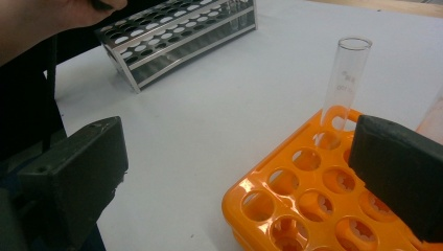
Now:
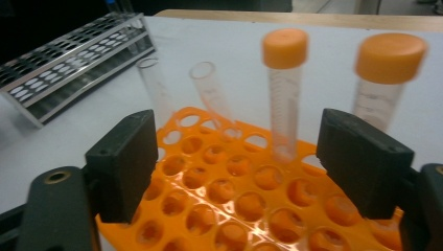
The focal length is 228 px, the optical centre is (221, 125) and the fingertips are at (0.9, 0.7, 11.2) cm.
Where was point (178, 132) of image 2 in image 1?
[329, 134]
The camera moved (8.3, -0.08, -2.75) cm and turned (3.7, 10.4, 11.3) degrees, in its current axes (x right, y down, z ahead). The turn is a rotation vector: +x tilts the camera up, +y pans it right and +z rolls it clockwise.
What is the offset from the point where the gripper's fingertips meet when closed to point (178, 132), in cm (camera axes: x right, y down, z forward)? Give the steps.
In image 1: (329, 134)
Lens distortion: small
With the camera's turn undone = (329, 134) rotated by (-3.7, -10.4, -11.3) degrees = (283, 132)
Parallax in x = 283 − 178 = 105 px
Pixels from centre = 283 − 221 = 62 px
Depth = (focal length × move right − pixels from centre × move ahead) ÷ parallax = (228 × 8.3 − 62 × (-2.75)) ÷ 105 = (1892.4 − (-170.5)) ÷ 105 = 2062.9 ÷ 105 = 19.6 cm
Right of the camera = (x − centre x) × depth ÷ focal length = (178 − 221) × 19.6 ÷ 228 = -3.7 cm
Down from the camera = (y − centre y) × depth ÷ focal length = (132 − 125) × 19.6 ÷ 228 = 0.6 cm
From the fingertips = (right, down, depth) − fingertips = (-3.7, 0.6, 19.6) − (0.9, 0.7, 11.2) = (-4.6, -0.1, 8.4) cm
Would the fingertips close on that exact spot? no
